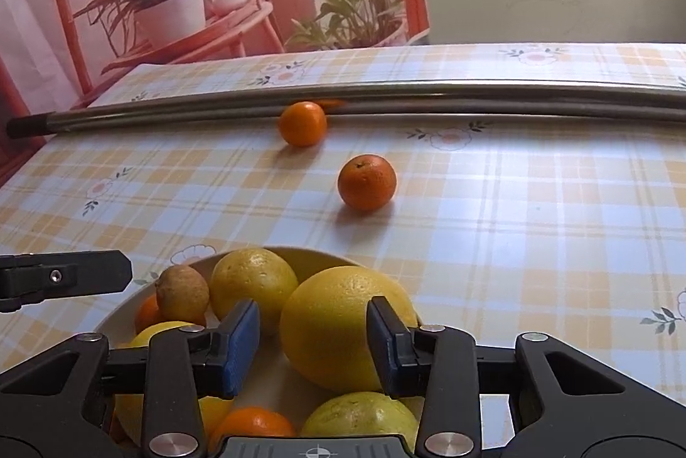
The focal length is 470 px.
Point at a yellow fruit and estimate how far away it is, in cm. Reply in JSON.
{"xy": [321, 332], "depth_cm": 18.3}
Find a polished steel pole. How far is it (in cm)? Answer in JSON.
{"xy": [565, 99], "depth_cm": 31.3}
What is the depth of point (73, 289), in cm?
15.7
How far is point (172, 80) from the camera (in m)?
0.594
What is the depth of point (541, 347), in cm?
8.2
